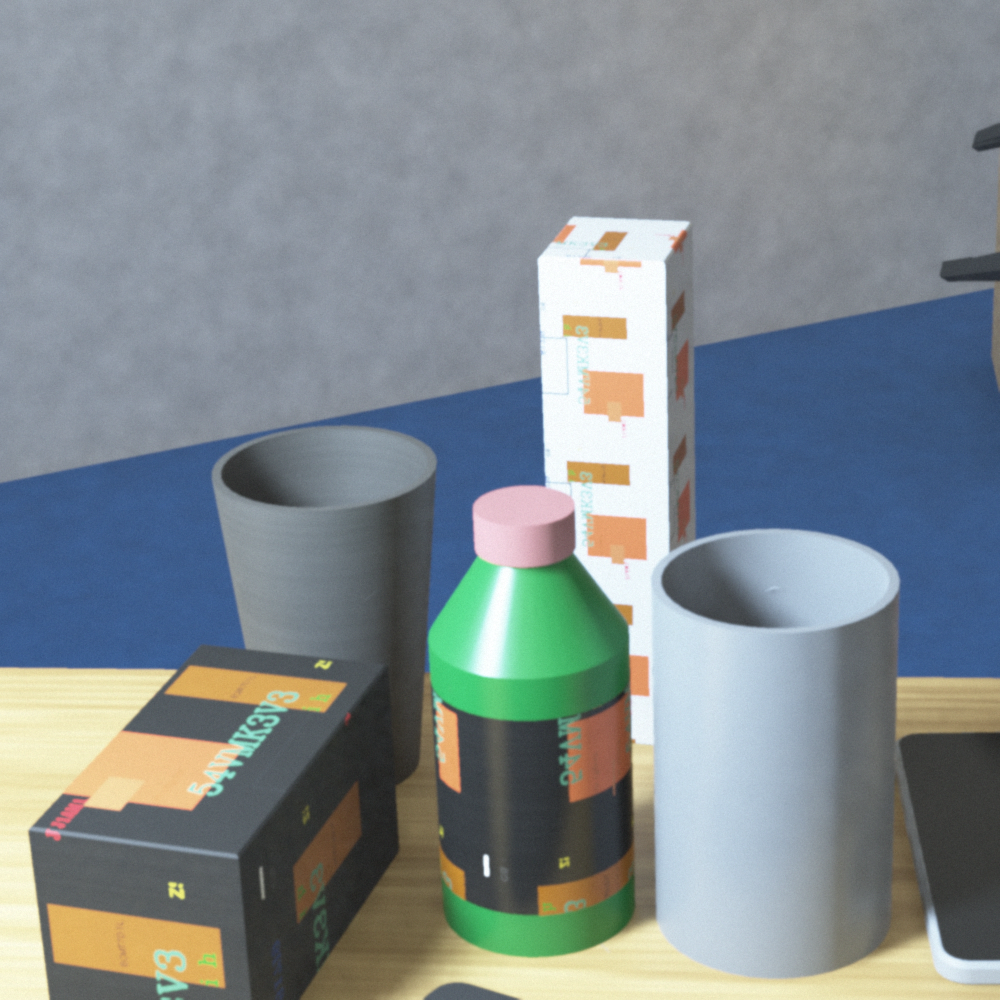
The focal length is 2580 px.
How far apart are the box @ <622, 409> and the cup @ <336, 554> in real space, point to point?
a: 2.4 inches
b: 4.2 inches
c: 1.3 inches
b
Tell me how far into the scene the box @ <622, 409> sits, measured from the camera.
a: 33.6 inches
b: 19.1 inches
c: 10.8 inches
a
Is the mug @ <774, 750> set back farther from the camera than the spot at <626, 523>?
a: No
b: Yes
a
